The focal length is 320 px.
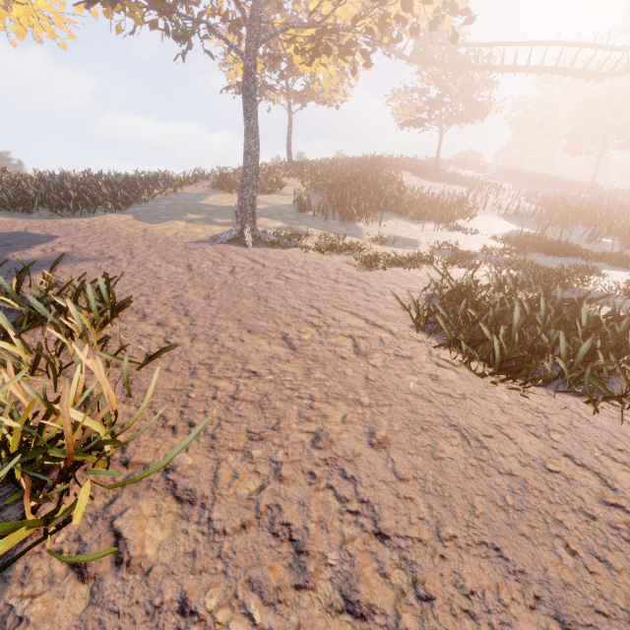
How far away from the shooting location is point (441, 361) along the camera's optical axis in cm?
547

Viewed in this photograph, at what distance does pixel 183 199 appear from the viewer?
18.9m

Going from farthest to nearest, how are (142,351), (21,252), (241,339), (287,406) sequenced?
(21,252) > (241,339) > (142,351) > (287,406)

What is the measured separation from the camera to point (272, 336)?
18.9 feet

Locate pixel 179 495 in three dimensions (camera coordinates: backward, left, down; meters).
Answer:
(-2.85, 1.22, 1.63)

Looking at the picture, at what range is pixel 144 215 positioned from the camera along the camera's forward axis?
14.9 m

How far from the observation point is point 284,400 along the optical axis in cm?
415

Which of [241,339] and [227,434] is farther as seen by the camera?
[241,339]

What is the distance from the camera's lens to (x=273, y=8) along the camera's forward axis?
75.2 ft

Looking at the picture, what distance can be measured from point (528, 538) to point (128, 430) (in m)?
4.13

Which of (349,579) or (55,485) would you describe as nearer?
(349,579)

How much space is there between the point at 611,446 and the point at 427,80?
104ft

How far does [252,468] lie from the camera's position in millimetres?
3180

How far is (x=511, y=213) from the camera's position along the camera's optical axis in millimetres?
21766

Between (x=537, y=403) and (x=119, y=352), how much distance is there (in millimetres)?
6136

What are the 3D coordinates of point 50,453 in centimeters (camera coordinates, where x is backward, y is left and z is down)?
(-256, 215, 112)

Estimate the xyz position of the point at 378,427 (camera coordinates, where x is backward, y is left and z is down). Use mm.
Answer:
(-3869, -780, 1384)

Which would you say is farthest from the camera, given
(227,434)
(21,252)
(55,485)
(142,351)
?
(21,252)

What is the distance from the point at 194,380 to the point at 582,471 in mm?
4879

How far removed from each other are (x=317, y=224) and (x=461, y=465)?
1405 centimetres

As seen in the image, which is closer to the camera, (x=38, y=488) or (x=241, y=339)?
(x=38, y=488)

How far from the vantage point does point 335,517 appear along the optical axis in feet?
9.43

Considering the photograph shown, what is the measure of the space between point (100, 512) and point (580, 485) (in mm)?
4782
